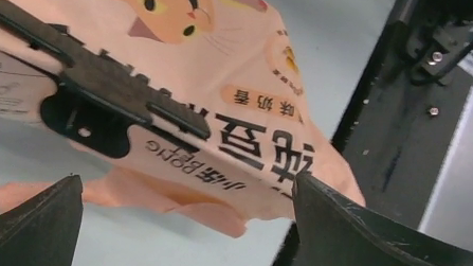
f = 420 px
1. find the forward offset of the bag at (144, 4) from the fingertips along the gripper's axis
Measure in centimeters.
approximately 10.1 cm
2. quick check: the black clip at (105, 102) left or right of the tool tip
left
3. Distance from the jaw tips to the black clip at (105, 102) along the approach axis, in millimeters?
approximately 41 mm
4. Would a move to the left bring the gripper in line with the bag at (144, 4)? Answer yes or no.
yes
